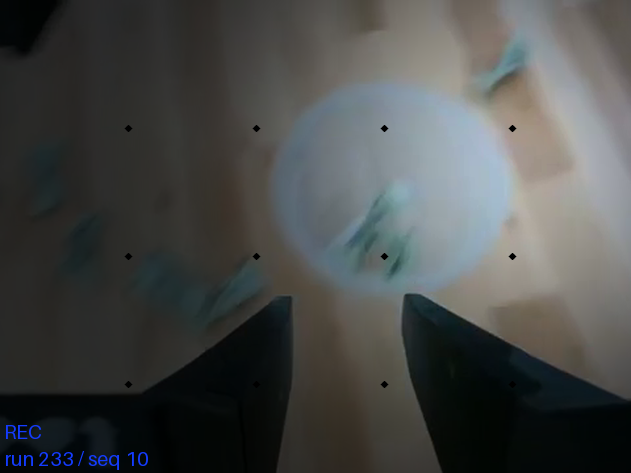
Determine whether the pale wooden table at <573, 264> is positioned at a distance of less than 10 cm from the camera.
no
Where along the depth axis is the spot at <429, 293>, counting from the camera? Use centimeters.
Roughly 26.2 cm from the viewpoint.
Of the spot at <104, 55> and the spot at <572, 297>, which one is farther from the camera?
I'd go with the spot at <104, 55>.
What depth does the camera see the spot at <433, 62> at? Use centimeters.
It's 32.2 cm away.
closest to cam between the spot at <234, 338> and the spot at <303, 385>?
The spot at <234, 338>.
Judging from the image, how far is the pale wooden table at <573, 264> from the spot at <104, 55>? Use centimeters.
37.9 cm
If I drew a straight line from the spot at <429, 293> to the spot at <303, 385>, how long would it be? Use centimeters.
The distance is about 9.4 cm.
